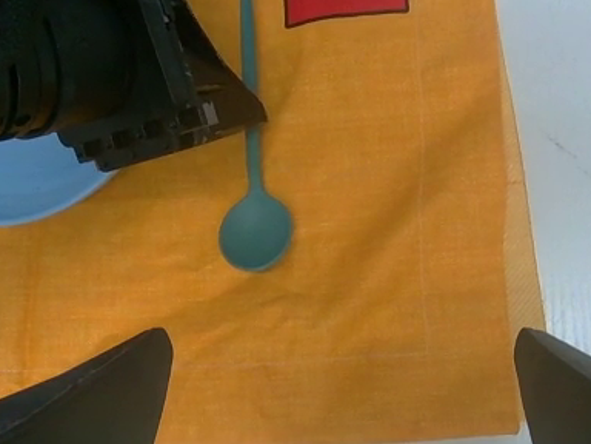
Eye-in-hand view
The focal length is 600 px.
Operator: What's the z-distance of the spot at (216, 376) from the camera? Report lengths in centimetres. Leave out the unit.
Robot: 33.2
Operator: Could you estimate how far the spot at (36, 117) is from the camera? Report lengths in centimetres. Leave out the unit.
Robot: 22.4
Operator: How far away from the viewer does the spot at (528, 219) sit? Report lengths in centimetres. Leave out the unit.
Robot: 31.7
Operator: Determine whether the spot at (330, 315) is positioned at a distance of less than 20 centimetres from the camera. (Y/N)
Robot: N
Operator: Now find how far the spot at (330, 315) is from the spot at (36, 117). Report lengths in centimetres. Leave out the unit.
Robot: 17.4
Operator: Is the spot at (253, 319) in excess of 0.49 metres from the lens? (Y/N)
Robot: N
